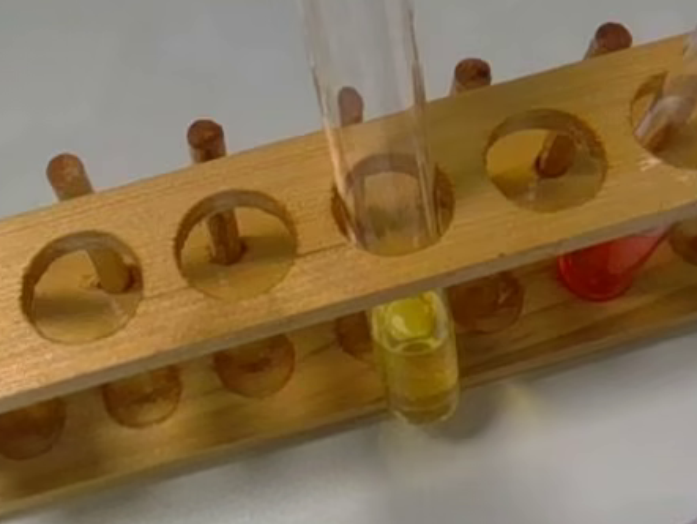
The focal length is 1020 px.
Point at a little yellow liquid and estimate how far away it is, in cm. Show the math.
Pixel: (412, 354)
Edges: (376, 366), (456, 352)
Size in pixels = √((456 − 376)² + (366 − 352)²) = 81 px
Actual size ≈ 1.7 cm
Depth = focal length × actual size / size in pixels = 1020 × 1.7 / 81 = 21.4 cm
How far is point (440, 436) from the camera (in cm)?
25.4
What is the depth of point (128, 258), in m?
0.194
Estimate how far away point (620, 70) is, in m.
0.196
